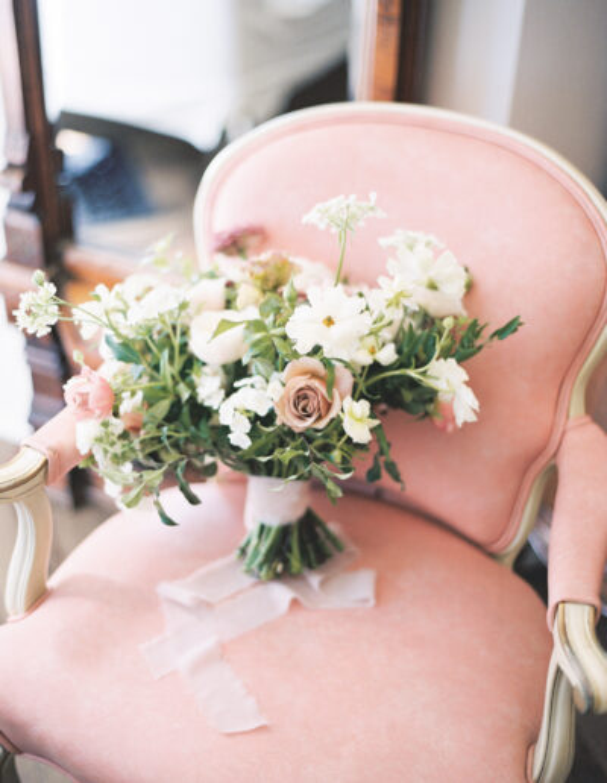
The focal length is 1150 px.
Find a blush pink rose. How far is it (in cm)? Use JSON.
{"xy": [311, 395], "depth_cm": 89.4}
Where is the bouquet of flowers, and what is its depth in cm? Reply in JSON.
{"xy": [266, 372], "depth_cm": 92.1}
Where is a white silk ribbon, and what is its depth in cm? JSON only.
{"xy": [235, 616], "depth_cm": 103.1}
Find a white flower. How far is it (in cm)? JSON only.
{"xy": [425, 273], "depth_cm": 97.9}
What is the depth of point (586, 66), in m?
1.205
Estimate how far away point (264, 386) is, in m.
0.920
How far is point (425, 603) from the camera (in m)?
1.047
